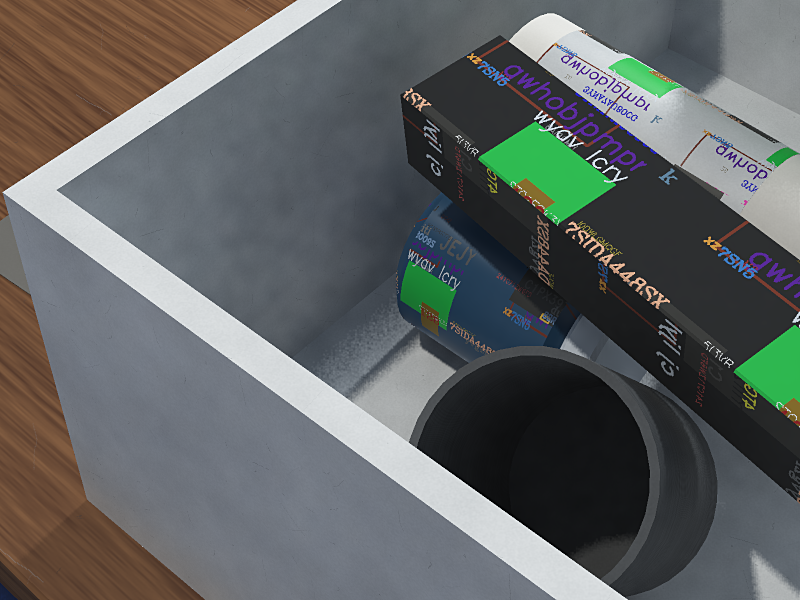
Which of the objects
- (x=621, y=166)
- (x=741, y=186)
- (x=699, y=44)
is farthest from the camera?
(x=699, y=44)

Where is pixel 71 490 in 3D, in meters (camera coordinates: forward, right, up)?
(0.587, -0.132, -0.076)

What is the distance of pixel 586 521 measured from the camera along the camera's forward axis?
54.6 cm

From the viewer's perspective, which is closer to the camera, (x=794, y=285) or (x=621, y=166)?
(x=794, y=285)

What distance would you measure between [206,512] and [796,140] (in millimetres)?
377

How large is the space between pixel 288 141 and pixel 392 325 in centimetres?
12.7

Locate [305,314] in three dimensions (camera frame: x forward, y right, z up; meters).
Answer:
(0.620, -0.040, -0.006)

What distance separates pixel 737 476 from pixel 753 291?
0.150 meters

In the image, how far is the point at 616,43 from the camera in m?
0.720

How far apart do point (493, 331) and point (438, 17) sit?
12.6cm

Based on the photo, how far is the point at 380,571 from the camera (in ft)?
1.398

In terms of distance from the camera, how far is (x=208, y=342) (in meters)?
0.417

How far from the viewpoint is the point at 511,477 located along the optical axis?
559mm

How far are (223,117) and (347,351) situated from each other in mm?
157

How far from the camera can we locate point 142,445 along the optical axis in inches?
19.82

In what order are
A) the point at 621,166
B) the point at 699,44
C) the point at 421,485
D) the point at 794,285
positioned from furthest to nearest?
the point at 699,44 → the point at 621,166 → the point at 794,285 → the point at 421,485

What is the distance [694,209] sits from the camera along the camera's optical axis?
485 mm

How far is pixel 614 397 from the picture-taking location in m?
0.549

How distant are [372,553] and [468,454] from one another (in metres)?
0.095

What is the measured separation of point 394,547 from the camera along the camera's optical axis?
410 mm

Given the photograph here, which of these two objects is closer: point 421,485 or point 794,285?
point 421,485

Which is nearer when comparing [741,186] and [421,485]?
[421,485]

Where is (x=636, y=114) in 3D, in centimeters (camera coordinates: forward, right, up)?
(55.3, 8.9, 7.0)
